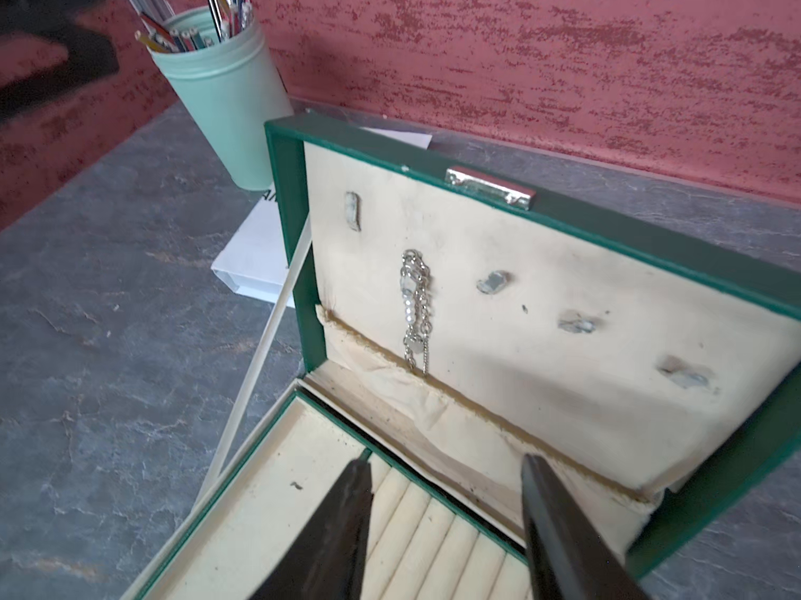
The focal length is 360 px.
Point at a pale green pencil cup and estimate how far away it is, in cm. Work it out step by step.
Location: (223, 78)
Endpoints: (194, 120), (275, 67)
Size in pixels = √((275 − 194)² + (120 − 67)²) = 97 px
Physical size ≈ 10.0 cm
Distance from the camera = focal length × physical size ÷ size in pixels = 360 × 10.0 ÷ 97 = 37.1 cm
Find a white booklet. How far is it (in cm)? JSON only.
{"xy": [251, 267], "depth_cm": 33.1}
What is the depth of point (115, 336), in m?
0.349
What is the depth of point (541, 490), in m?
0.082
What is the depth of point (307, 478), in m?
0.220
